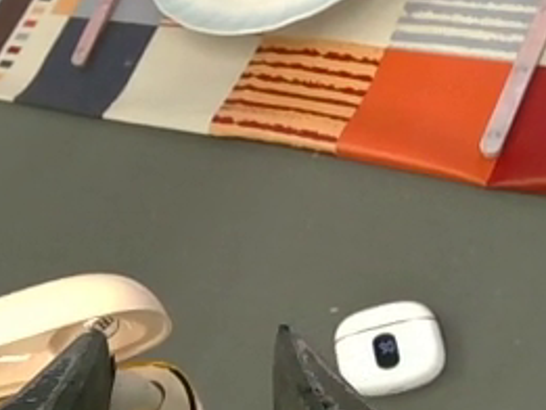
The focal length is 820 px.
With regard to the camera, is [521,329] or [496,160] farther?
[496,160]

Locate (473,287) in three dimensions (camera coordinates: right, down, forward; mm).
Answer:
(105, 44, 438)

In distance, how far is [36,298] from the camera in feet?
0.52

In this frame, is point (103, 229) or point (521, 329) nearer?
point (521, 329)

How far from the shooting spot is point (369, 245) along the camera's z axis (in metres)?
0.47

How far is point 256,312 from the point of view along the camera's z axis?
1.548 feet

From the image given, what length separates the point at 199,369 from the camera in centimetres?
46.5

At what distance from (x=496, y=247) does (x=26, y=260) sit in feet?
1.00

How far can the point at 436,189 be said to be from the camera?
0.47 meters

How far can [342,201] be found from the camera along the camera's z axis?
1.611 feet

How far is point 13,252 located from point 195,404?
42.9 centimetres

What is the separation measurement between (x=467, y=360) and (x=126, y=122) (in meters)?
0.29

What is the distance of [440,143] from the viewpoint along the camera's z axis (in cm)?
48.3

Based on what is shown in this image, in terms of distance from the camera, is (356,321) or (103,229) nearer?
(356,321)

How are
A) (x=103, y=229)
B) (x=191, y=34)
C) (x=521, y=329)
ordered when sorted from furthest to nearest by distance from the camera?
(x=191, y=34) → (x=103, y=229) → (x=521, y=329)

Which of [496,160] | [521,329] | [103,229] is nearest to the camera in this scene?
[521,329]

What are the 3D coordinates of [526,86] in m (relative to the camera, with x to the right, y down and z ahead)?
(0.143, -0.067, 0.480)

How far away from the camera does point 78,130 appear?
0.59 metres

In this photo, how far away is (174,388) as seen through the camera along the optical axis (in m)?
0.16

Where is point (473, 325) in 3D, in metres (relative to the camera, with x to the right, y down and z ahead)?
(0.102, 0.062, 0.427)

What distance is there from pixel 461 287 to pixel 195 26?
0.810 ft

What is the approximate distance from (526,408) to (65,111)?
0.39 metres
